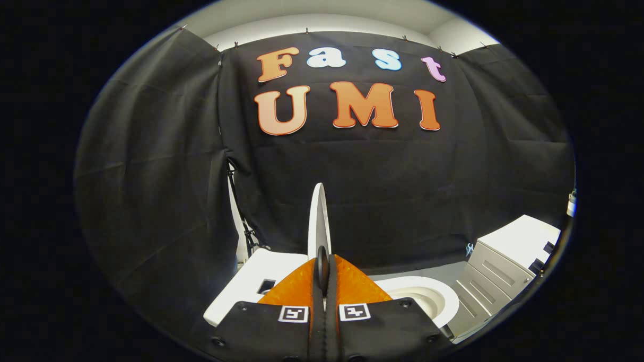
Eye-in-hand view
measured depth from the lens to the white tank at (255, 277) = 0.423 m
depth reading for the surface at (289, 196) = 1.170 m
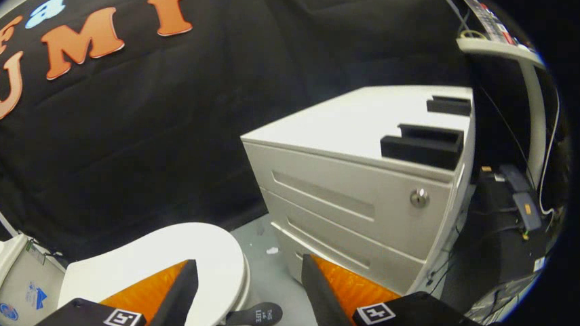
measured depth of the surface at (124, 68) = 0.710 m
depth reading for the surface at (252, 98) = 1.199 m
